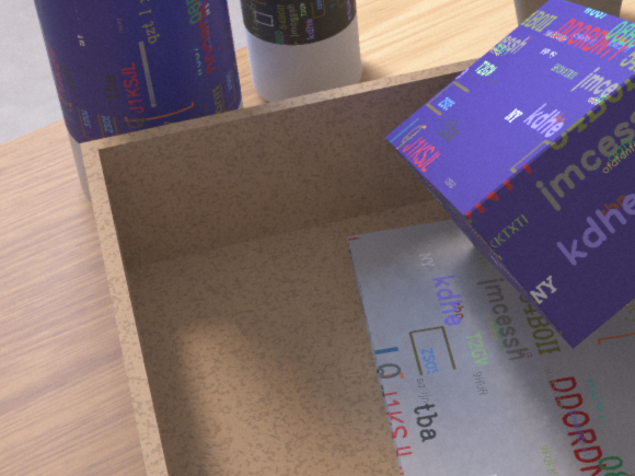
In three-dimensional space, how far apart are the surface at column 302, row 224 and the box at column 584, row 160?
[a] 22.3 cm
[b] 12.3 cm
a
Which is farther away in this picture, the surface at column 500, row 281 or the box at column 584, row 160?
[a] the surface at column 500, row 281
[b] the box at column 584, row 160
a
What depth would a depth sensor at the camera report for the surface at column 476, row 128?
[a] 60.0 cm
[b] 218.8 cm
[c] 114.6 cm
a
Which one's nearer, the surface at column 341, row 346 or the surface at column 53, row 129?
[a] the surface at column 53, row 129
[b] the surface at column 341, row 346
b
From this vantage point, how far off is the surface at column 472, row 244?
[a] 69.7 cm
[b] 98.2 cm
a
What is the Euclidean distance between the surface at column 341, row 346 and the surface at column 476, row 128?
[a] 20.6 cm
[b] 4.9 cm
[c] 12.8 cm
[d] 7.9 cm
c
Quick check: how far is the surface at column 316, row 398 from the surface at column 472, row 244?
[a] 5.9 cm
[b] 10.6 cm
b
